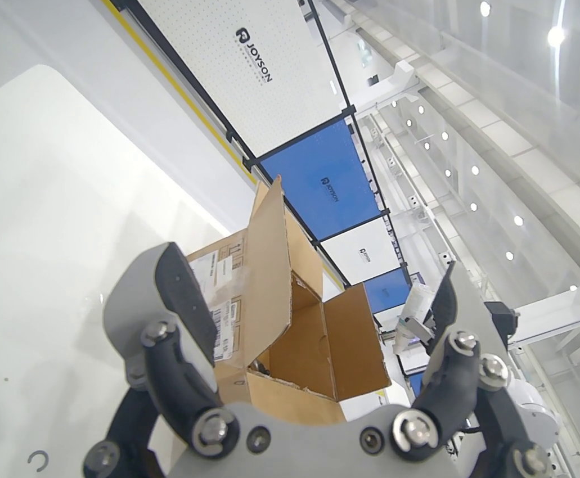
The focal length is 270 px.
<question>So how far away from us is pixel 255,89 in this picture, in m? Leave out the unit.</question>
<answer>2.339</answer>
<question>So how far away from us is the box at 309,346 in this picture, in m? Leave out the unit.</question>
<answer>0.610</answer>
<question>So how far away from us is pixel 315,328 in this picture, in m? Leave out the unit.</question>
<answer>0.628</answer>
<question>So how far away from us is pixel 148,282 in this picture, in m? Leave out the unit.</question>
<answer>0.088</answer>
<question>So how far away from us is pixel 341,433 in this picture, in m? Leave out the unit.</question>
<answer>0.056</answer>
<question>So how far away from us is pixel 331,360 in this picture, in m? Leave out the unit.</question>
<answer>0.569</answer>
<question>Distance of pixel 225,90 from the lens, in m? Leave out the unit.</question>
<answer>2.331</answer>
